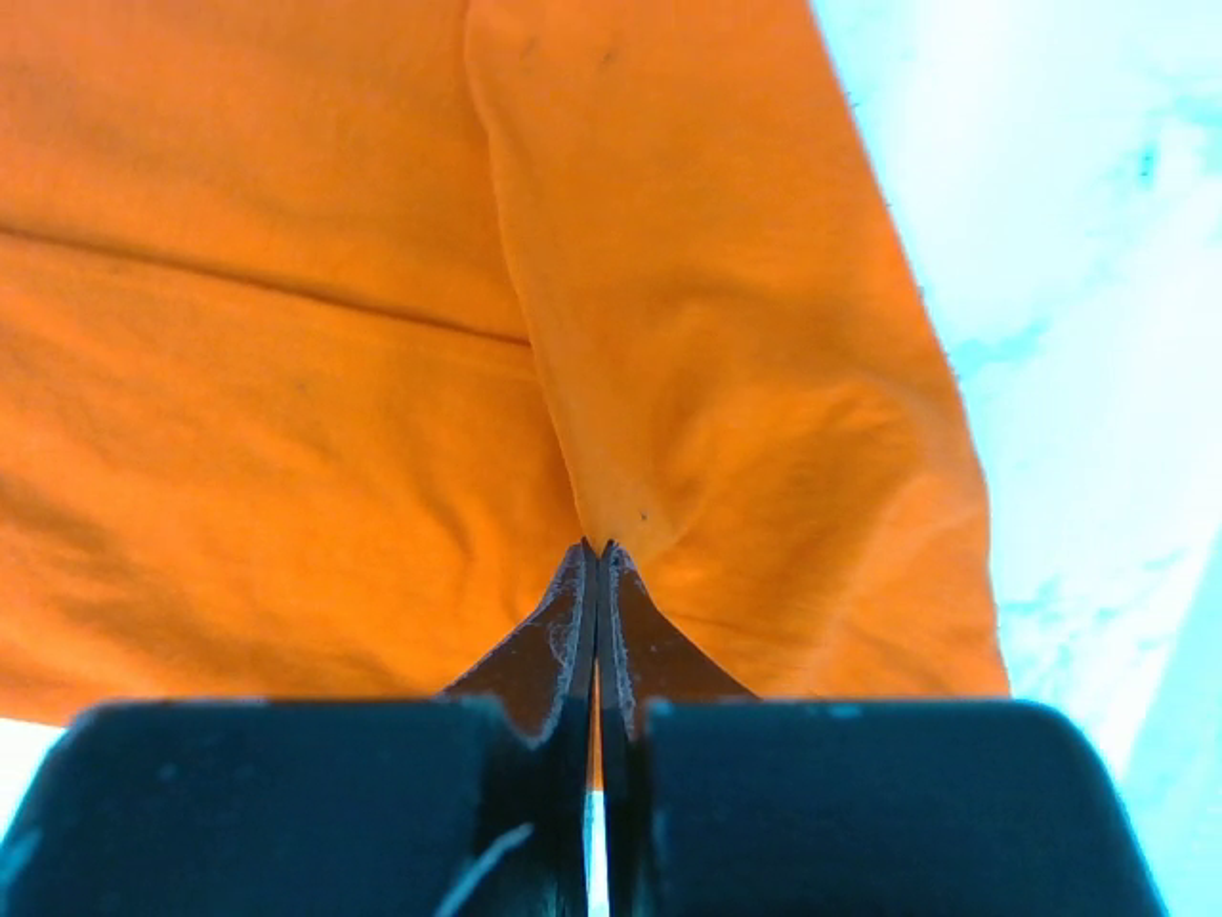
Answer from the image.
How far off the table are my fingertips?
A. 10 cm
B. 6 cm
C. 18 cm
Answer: B
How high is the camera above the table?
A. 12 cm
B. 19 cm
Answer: B
